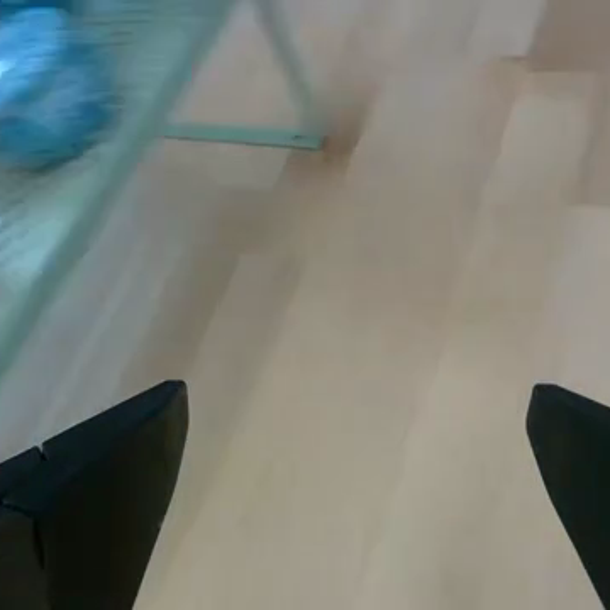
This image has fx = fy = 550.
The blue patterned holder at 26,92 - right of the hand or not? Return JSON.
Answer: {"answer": false}
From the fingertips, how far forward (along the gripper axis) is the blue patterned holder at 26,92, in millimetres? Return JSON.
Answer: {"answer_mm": 127}
